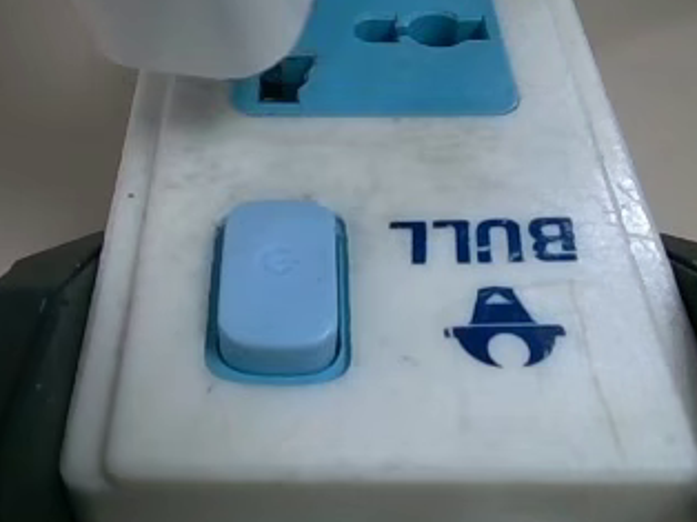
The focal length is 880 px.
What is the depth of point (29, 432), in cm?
6.9
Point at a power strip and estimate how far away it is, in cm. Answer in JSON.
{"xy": [516, 432], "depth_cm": 7.3}
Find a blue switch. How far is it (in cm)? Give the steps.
Location: (278, 267)
Opposite edges: (214, 292), (345, 292)
Size in pixels = 345 - 214 = 131 px
Real size: about 1.2 cm
Depth = focal length * real size / size in pixels = 880 * 1.2 / 131 = 8.1 cm
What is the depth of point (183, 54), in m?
0.08
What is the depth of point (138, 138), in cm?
10.0
